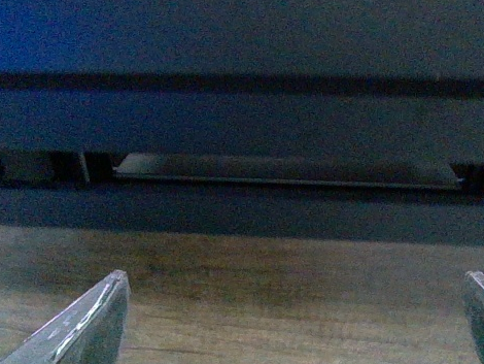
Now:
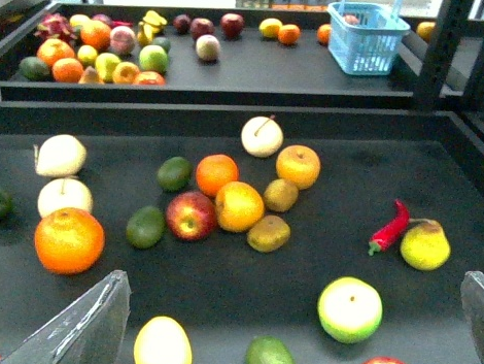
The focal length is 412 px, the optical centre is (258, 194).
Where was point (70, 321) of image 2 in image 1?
on the gripper
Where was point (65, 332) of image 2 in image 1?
on the gripper
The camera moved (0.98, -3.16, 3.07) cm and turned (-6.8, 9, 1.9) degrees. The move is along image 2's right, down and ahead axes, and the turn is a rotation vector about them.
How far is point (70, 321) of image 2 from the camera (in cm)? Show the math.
In image 1: it moves with the camera, so can't triangulate
Estimated depth ≈ 7.8 cm
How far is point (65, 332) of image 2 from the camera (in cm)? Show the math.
In image 1: it moves with the camera, so can't triangulate
Estimated depth ≈ 7.5 cm
